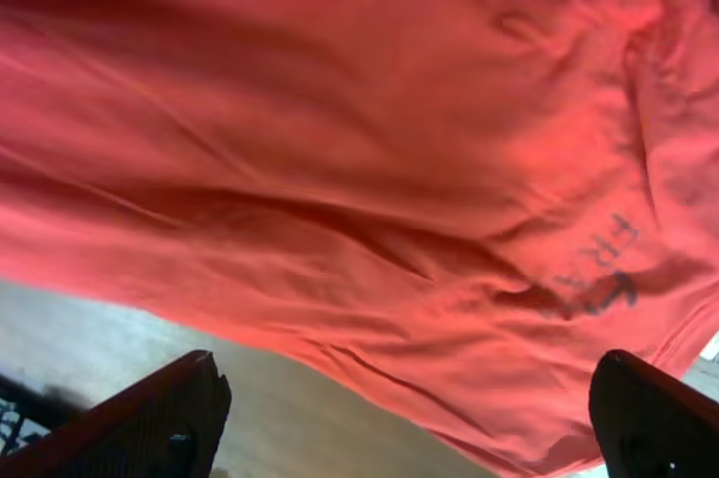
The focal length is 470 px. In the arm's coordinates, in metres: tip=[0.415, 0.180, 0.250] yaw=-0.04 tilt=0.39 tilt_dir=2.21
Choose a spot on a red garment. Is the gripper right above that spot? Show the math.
Red garment: pixel (444, 193)
Going straight down, the gripper lands at: (497, 261)
Offset right in the image ~ -0.039 m
Offset up in the image ~ 0.049 m
Image right, in the arm's axes = (cos(yaw), sin(yaw)) = (cos(-0.04), sin(-0.04)) = (0.999, -0.040)
Image up, in the arm's axes = (-sin(yaw), cos(yaw)) = (0.040, 0.999)
Move = offset right * image right + offset up * image up = -0.039 * (0.999, -0.040) + 0.049 * (0.040, 0.999) = (-0.037, 0.051) m
Target = tip + move = (0.415, 0.180) + (-0.037, 0.051) = (0.378, 0.231) m
Length of the move = sqrt((-0.037)**2 + 0.051**2) = 0.063 m
Lined up (within 0.02 m)? 0.063 >= 0.02, so no
